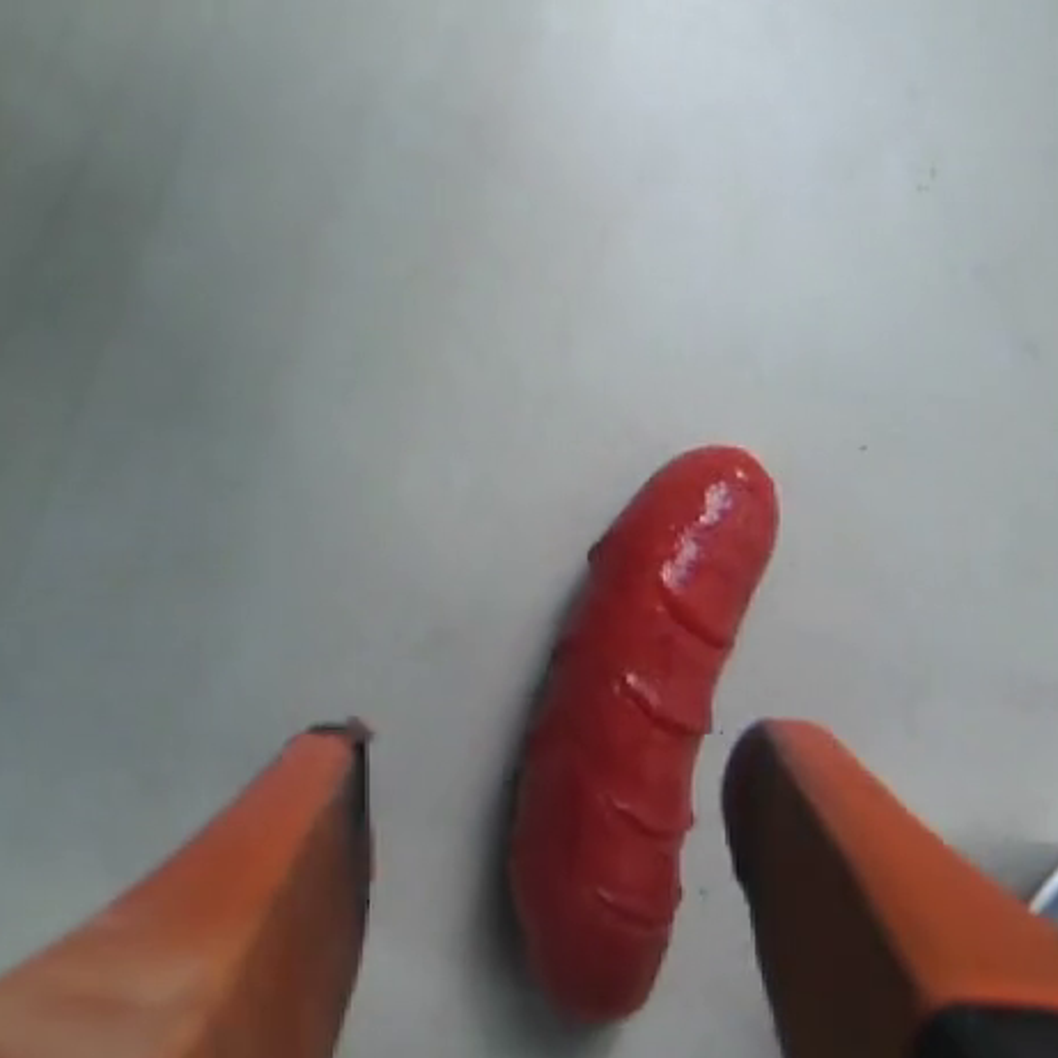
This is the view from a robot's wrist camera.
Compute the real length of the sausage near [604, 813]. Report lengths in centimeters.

I'd guess 9.1 cm.

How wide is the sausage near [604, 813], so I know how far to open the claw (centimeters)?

My estimate is 2.6 cm.

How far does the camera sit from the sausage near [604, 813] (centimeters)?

The depth is 16.8 cm.

